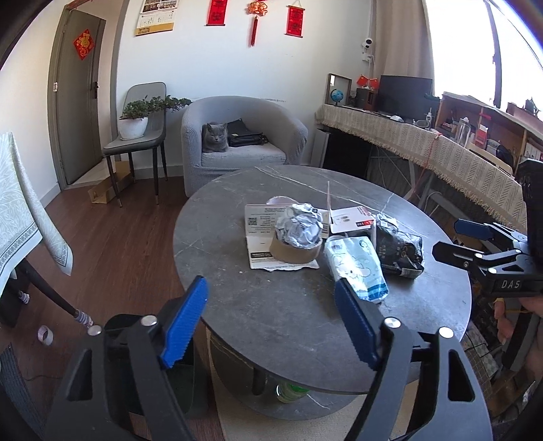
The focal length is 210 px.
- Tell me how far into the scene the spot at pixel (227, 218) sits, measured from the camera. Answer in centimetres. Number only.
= 28.0
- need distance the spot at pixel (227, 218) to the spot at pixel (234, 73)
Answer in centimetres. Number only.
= 154.6
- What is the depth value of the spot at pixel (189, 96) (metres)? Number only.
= 1.298
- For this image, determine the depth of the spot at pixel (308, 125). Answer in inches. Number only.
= 65.7
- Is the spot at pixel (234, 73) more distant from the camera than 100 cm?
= Yes.
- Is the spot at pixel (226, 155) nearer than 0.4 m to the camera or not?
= No.
